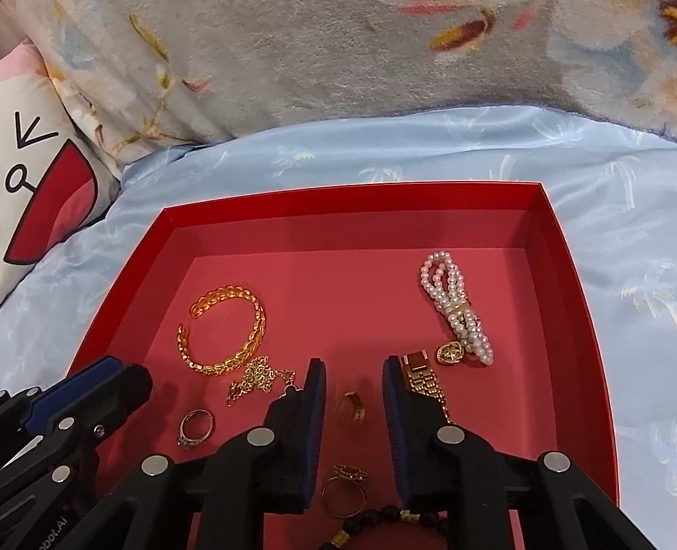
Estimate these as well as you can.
Which is more close to camera, pixel [174, 319] or pixel [245, 390]?
Answer: Pixel [245, 390].
is pixel [575, 177] more distant from the lens than pixel [455, 149]
True or false?
Answer: False.
From where this photo was taken, how far away is pixel [516, 7]?
Answer: 16.9 cm.
the depth at pixel [438, 299]?
Answer: 17.7 cm.
Report the depth value at pixel [351, 294].
Answer: 19.9 cm.
Distance between pixel [516, 7] and pixel [455, 149] please
Answer: 12.7 cm.
